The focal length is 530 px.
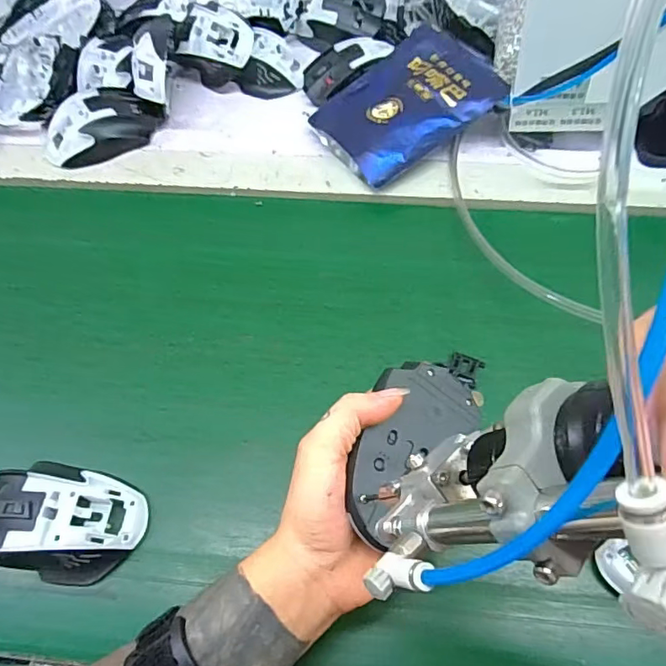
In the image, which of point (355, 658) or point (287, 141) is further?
point (287, 141)

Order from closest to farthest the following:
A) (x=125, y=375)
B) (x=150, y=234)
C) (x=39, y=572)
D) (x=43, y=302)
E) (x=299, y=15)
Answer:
(x=39, y=572), (x=125, y=375), (x=43, y=302), (x=150, y=234), (x=299, y=15)

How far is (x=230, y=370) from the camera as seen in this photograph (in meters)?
0.430

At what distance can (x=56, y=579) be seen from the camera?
1.134 ft

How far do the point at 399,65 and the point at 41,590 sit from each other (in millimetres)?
551

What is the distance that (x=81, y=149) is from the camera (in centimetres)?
55.5

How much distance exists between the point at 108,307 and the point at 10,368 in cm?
9.2

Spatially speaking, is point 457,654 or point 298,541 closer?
point 298,541

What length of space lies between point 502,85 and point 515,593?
44.1 centimetres

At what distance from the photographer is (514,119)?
510 mm

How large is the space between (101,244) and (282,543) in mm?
391

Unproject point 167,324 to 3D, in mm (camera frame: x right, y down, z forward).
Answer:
(-140, -4, 466)

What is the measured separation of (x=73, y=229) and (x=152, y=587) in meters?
0.368

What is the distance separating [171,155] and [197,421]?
0.295 m

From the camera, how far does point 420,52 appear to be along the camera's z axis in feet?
1.817

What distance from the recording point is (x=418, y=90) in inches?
20.88

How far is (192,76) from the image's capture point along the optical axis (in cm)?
64.3

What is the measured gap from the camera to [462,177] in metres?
0.516

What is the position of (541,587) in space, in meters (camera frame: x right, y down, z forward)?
(0.134, 0.164, 0.319)

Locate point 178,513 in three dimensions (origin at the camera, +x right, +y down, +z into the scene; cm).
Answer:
(-10.8, 12.9, 36.8)

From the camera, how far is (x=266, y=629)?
0.255m

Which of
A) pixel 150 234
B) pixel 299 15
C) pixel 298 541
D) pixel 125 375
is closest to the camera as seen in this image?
pixel 298 541

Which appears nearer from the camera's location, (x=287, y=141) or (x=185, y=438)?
(x=185, y=438)
